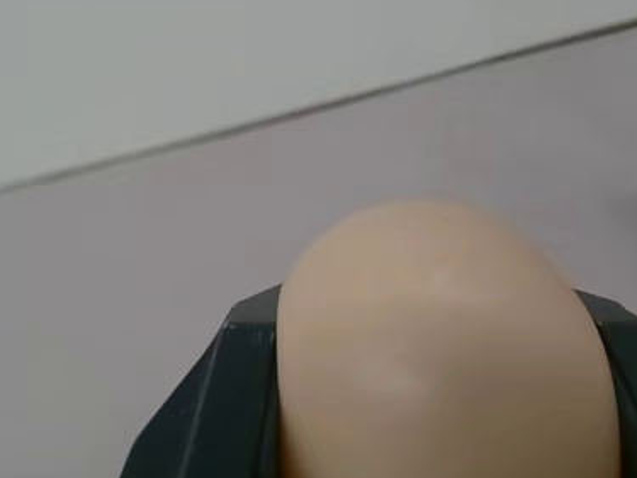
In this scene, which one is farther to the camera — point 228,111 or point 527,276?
point 228,111

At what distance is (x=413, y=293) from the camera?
2.64 inches

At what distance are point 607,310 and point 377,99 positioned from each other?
8.1 centimetres

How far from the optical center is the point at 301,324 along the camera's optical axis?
0.070 meters

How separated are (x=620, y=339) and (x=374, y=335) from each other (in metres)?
0.030

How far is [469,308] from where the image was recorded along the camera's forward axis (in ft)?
0.216

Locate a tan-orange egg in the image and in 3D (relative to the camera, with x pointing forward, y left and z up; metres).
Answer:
(447, 422), at (0.061, -0.012, -0.017)

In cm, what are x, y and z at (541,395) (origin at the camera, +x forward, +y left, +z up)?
(6.3, -2.1, -1.5)

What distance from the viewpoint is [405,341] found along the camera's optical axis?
0.064 m

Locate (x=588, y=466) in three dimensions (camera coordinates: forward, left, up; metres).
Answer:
(0.062, -0.026, -0.022)

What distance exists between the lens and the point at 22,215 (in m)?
0.144

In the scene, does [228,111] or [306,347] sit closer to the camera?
[306,347]

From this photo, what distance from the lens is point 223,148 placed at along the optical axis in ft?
0.477

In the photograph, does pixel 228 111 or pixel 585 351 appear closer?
pixel 585 351

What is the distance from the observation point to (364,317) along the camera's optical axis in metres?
0.067

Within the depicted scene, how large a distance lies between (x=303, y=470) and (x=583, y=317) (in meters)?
0.034

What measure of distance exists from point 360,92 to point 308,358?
0.304 ft

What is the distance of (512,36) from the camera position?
0.150 m
